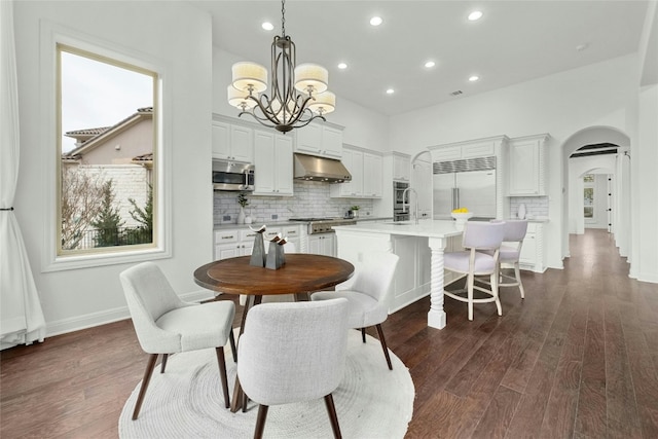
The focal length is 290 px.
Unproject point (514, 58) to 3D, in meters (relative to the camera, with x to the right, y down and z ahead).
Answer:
(2.93, -2.55, 4.59)

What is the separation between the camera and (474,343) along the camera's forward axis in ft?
7.86

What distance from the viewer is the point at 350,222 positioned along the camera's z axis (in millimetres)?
5449

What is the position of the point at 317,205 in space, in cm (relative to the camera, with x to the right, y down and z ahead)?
(-24, -29, 586)

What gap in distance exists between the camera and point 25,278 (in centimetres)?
235

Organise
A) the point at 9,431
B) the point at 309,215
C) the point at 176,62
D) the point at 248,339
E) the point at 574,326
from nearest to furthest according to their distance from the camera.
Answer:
1. the point at 248,339
2. the point at 9,431
3. the point at 574,326
4. the point at 176,62
5. the point at 309,215

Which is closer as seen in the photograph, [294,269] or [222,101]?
[294,269]

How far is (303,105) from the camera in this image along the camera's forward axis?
238 centimetres

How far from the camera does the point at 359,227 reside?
10.7ft

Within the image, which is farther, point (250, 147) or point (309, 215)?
point (309, 215)

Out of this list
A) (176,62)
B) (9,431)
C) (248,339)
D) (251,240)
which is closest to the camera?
(248,339)

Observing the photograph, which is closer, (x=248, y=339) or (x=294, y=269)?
(x=248, y=339)

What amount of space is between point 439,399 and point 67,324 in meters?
3.13

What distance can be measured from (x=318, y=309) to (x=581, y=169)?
41.9 feet

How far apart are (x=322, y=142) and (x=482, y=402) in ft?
15.1

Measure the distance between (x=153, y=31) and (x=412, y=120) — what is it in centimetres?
554

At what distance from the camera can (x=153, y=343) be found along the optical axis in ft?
4.85

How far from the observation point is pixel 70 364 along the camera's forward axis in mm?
2096

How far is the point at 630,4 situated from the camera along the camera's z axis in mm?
3377

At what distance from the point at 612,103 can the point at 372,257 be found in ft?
17.8

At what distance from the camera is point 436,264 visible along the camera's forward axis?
2699mm

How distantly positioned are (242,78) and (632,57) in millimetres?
6085

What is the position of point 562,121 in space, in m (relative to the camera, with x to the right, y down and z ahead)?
(4.16, -1.74, 5.16)
